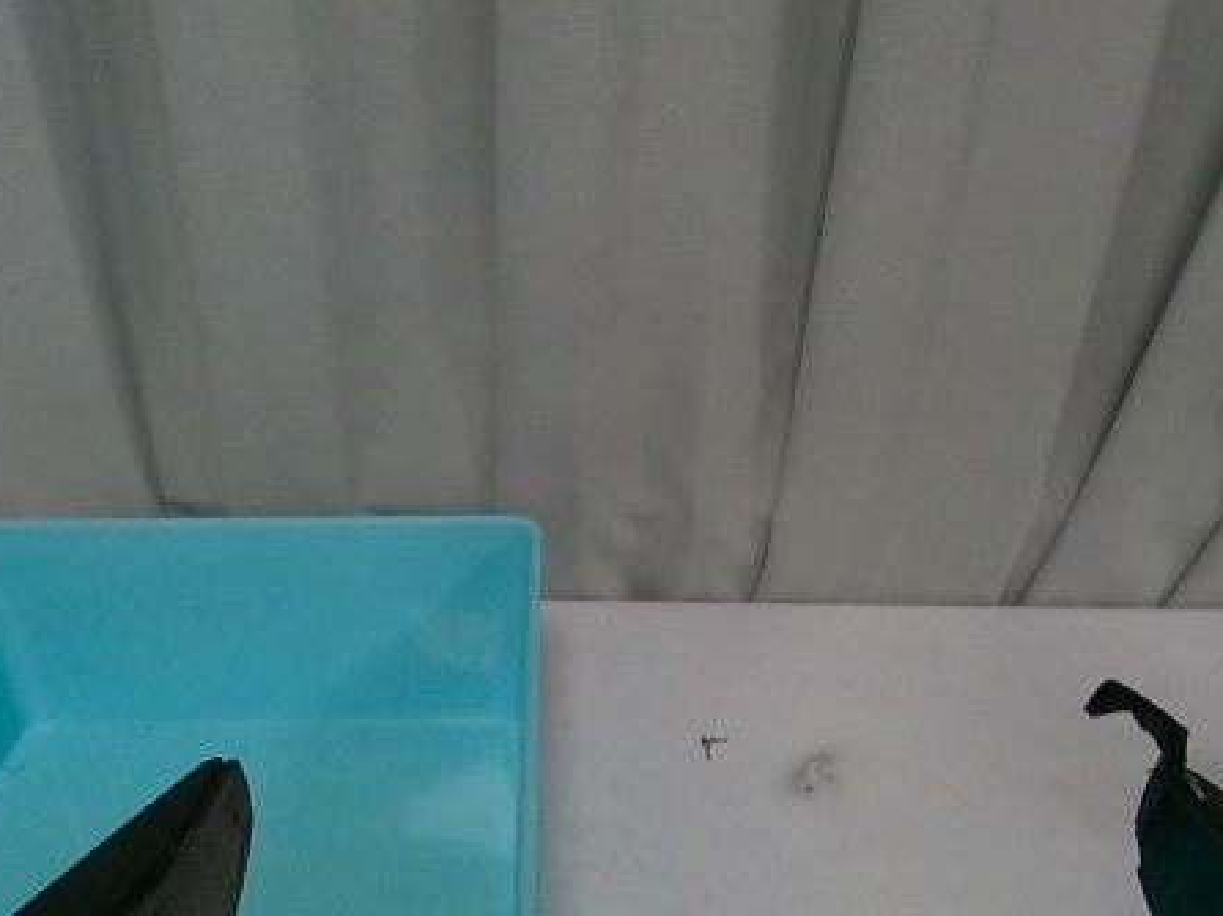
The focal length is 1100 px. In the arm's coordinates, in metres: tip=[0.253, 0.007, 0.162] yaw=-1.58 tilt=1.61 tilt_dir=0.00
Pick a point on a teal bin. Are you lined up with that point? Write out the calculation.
Teal bin: at (368, 878)
Where the gripper would land if lowered straight down: below the picture
Error right in the picture ≈ -0.081 m
Error up in the picture ≈ 0.228 m
Picture right, in the arm's axes = (cos(yaw), sin(yaw)) = (cos(-1.58), sin(-1.58)) = (-0.009, -1.000)
Picture up, in the arm's axes = (-sin(yaw), cos(yaw)) = (1.000, -0.009)
Move = error right × picture right + error up × picture up = -0.081 × (-0.009, -1.000) + 0.228 × (1.000, -0.009) = (0.229, 0.079) m
New position = tip + move = (0.253, 0.007) + (0.229, 0.079) = (0.482, 0.086) m
Distance to move = √(0.229² + 0.079²) = 0.242 m
Lined up (within 0.02 m)? 0.242 ≥ 0.02, so no
